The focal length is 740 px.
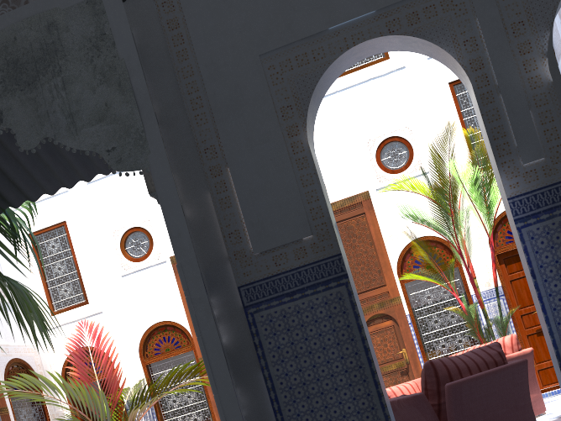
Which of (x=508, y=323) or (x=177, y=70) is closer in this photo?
(x=177, y=70)

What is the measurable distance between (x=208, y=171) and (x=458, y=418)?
1605 mm

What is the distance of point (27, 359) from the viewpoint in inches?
307

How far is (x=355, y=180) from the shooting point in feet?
25.6

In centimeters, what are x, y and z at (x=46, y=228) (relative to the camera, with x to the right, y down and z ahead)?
(-262, 22, 853)

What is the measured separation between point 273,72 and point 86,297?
18.7 feet

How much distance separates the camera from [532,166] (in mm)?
2898

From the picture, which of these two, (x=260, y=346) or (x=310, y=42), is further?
(x=310, y=42)

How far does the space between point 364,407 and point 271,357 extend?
1.44ft

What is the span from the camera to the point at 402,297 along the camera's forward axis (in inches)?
294

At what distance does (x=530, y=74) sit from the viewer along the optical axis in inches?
117

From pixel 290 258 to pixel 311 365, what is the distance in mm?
450

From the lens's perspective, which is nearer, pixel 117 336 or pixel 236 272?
pixel 236 272

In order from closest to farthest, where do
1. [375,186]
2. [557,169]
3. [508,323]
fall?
[557,169]
[508,323]
[375,186]

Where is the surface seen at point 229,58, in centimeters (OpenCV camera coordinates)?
(-21, -62, 326)

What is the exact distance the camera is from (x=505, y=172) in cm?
292

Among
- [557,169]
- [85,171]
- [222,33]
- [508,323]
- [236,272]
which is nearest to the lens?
[557,169]

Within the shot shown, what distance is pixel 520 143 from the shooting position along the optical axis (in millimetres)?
2920

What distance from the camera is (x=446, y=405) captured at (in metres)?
3.35

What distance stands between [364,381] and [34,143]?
162cm

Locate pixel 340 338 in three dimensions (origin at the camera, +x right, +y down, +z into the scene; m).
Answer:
(0.24, 0.51, 2.94)

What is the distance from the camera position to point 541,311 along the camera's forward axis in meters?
2.66

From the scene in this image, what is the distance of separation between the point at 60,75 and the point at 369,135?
5.10 m
